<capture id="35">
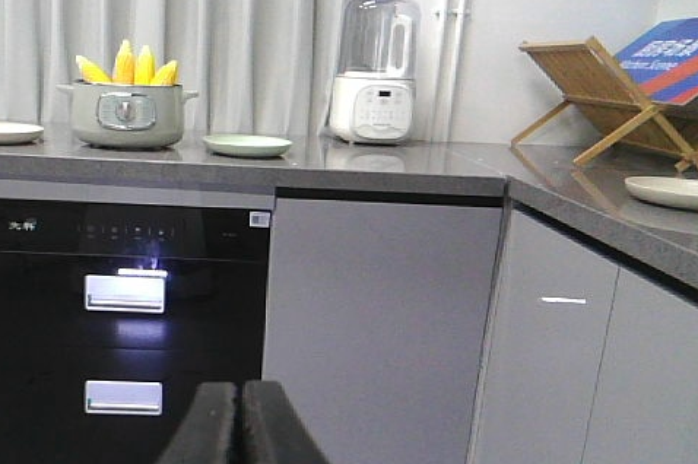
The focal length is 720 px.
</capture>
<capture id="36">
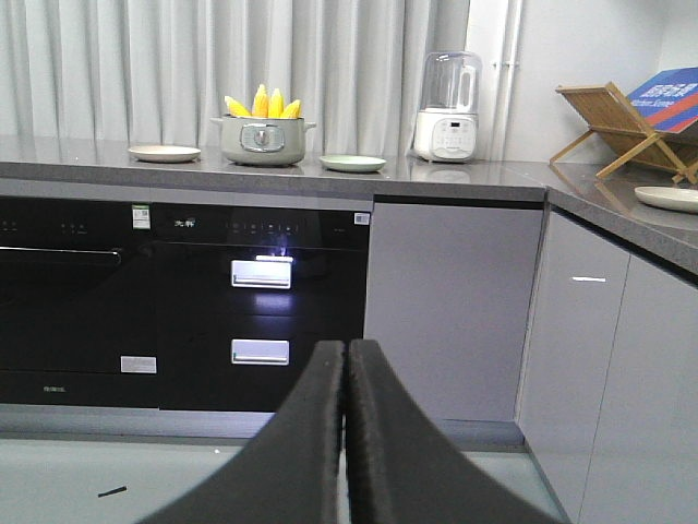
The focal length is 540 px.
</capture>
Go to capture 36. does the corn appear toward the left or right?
left
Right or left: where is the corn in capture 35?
left
